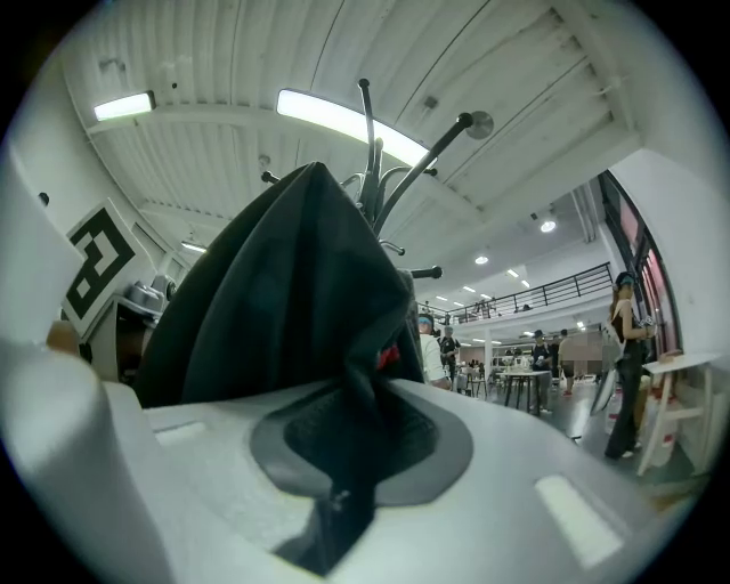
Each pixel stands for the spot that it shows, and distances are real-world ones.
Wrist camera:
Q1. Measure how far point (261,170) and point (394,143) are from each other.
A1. About 1.53m.

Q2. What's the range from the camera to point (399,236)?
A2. About 2.45m.

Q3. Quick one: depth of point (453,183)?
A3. About 1.49m.

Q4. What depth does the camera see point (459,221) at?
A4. About 1.96m.

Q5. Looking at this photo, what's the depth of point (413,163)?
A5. About 1.10m.

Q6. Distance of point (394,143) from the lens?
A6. About 0.98m.

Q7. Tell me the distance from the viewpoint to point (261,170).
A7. About 1.54m.

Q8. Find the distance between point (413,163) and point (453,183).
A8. About 0.68m.

